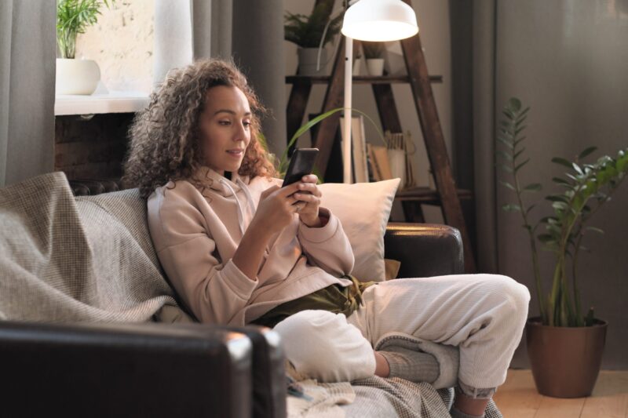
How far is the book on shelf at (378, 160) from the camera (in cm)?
342.4
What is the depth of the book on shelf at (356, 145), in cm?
336.9
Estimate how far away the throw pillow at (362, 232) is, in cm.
237.7
